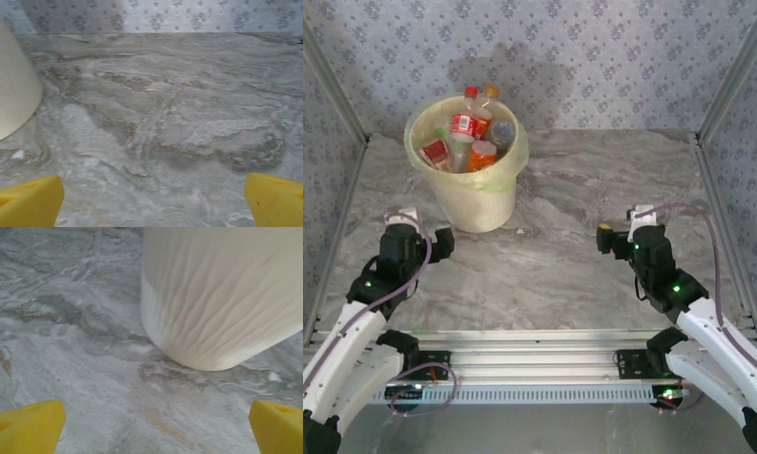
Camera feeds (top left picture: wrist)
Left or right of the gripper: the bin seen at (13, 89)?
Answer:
The bin seen at (13, 89)? left.
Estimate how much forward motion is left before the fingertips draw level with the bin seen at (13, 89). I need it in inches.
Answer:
About 9.4 in, forward only.
